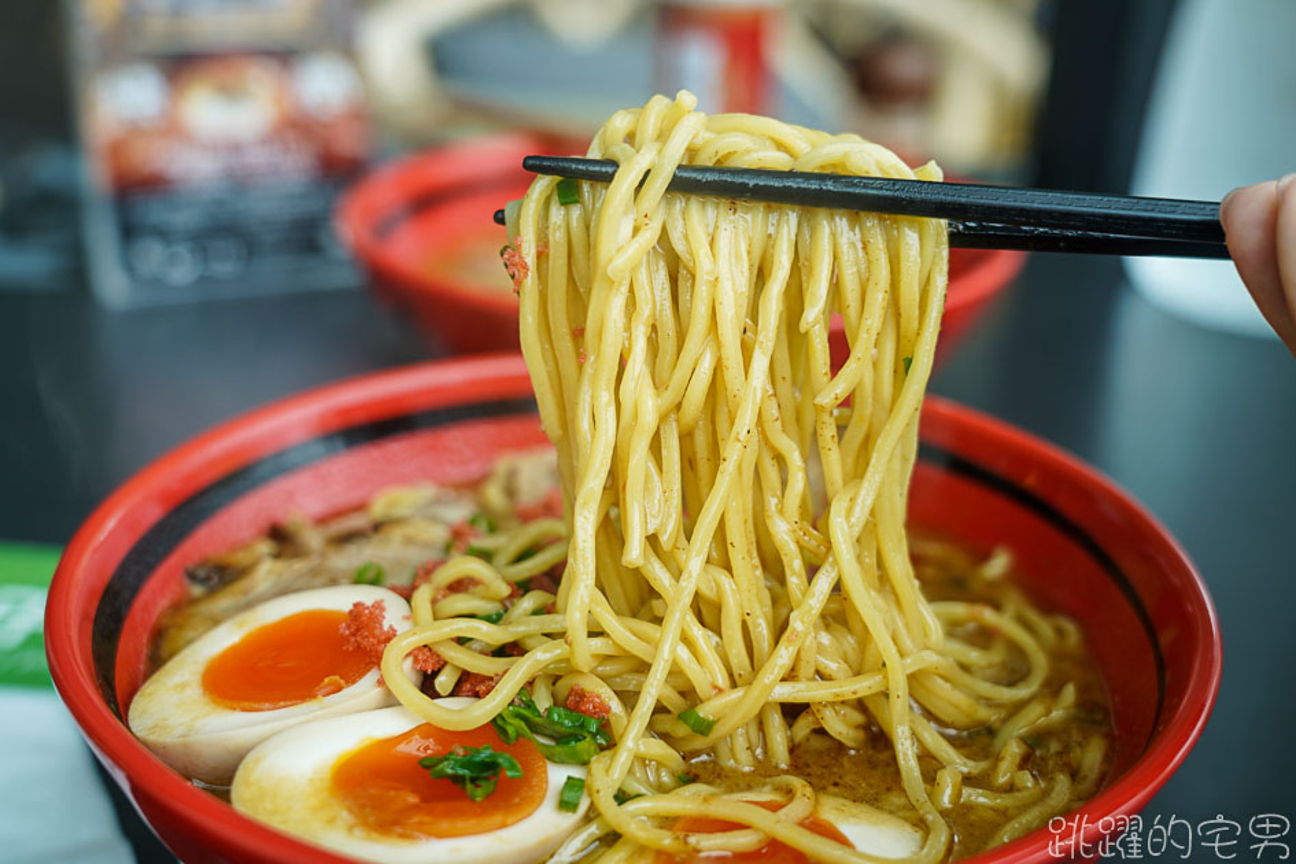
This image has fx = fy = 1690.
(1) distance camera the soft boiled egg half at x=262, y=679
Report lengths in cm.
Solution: 31.2 cm
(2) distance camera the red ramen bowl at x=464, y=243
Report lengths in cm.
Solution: 53.7 cm
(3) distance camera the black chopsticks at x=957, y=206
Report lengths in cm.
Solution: 28.2 cm
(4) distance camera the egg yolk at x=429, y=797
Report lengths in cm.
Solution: 28.7 cm
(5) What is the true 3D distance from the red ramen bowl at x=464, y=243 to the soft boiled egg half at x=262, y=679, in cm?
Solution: 24.9 cm
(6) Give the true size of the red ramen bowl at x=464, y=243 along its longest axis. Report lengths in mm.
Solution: 198 mm
